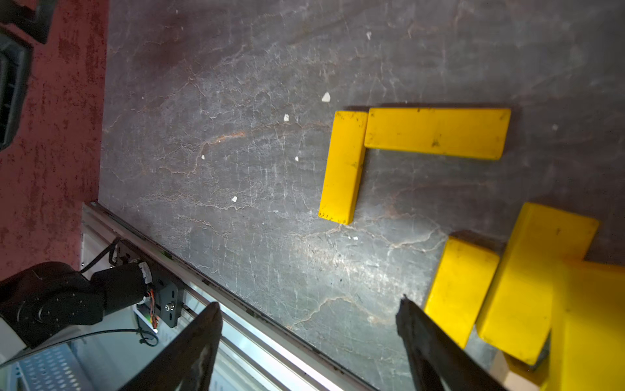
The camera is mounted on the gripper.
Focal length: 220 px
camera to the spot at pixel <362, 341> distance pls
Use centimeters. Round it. 20 cm.
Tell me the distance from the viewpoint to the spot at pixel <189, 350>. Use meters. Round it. 0.07 m.
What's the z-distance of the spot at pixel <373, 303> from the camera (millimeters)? 195 mm.
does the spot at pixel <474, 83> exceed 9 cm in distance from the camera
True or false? True.
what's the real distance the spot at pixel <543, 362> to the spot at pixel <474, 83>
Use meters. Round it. 0.18 m.
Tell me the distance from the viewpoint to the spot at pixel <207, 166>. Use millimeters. 300 mm.
